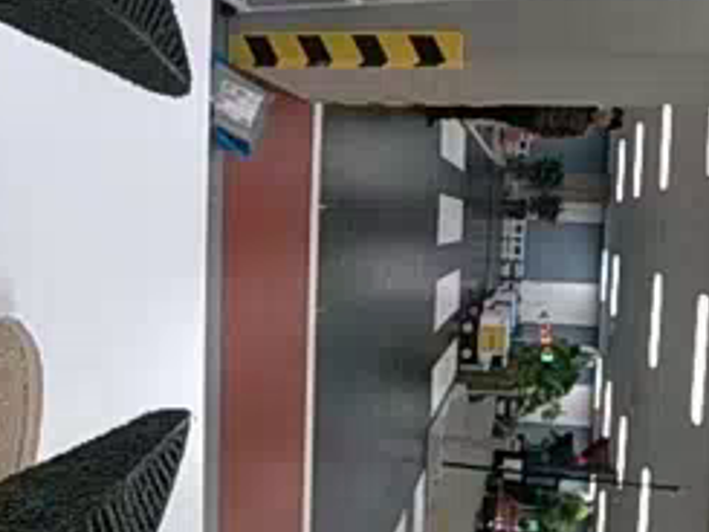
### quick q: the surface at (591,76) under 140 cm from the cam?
No.

